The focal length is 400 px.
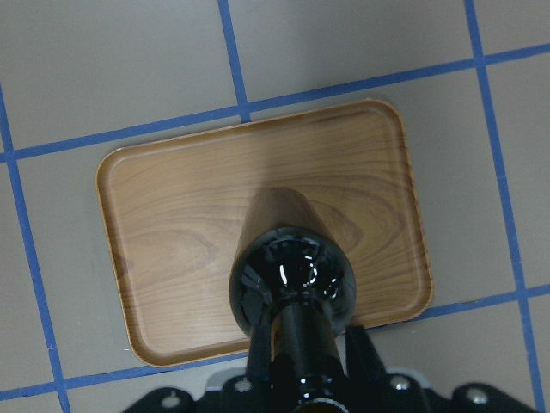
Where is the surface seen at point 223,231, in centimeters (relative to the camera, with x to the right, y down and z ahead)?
(-5.7, 2.6, 40.6)

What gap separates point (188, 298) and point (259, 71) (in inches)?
9.51

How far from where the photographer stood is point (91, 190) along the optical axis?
0.406 meters

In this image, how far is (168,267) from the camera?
16.02 inches

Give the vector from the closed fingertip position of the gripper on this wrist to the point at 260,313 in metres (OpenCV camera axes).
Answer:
(-0.021, -0.005, 0.037)

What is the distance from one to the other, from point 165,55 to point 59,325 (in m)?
0.299

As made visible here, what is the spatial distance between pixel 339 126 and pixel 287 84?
0.068 meters

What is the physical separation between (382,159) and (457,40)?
14.2cm

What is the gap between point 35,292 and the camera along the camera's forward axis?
1.346 feet

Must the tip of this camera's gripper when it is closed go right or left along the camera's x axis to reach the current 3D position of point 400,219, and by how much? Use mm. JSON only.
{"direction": "right", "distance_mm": 113}

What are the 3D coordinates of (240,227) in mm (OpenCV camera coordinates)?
(-39, 22, 406)

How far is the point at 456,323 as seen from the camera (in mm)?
412

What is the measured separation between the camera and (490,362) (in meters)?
0.413

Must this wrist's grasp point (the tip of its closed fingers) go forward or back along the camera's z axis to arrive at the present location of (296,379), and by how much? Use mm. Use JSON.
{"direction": "back", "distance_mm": 33}

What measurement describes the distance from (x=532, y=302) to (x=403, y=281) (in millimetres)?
137

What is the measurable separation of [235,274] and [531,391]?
1.265 ft

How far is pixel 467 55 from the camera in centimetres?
40.2

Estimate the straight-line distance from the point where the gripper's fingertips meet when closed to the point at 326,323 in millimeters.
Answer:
15

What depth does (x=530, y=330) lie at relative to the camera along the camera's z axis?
1.352 feet

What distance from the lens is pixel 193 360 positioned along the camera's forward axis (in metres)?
0.402

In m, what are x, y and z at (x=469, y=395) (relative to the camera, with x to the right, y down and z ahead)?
(0.051, 0.051, 0.106)

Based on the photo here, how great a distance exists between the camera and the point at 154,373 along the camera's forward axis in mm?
413
